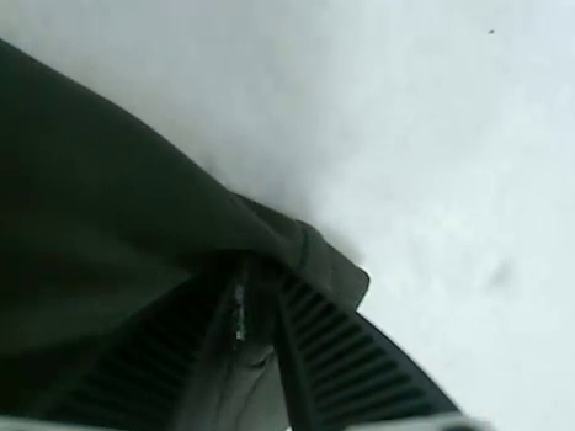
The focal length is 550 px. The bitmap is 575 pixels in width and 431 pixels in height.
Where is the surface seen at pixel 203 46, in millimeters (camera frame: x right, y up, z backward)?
(-18, 36, -116)

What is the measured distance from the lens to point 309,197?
0.130 metres

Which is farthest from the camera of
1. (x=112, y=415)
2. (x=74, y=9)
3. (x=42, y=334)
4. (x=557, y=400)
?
(x=557, y=400)

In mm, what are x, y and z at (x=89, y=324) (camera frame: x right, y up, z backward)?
(-47, -26, -134)

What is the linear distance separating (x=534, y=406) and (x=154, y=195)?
0.385 feet

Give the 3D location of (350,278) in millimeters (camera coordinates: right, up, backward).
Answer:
(15, -15, -136)

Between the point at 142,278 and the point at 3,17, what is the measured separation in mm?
63

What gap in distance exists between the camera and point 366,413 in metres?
0.087

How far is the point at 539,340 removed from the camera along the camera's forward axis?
147mm

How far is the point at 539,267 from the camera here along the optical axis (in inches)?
5.44

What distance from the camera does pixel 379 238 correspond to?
0.440ft

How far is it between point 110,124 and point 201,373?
2.20 inches

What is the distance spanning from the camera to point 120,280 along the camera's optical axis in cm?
13.0

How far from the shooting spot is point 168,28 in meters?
0.115

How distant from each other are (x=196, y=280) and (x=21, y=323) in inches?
1.78

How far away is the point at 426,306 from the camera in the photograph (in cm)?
14.2

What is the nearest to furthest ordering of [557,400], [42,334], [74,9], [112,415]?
[112,415]
[74,9]
[42,334]
[557,400]

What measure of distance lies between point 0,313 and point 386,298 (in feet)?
0.301

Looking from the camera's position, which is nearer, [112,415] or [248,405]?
[112,415]

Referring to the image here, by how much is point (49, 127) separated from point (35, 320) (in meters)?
0.047

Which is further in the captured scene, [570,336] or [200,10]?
[570,336]

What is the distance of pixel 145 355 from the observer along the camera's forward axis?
0.098m

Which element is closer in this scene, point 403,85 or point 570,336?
point 403,85
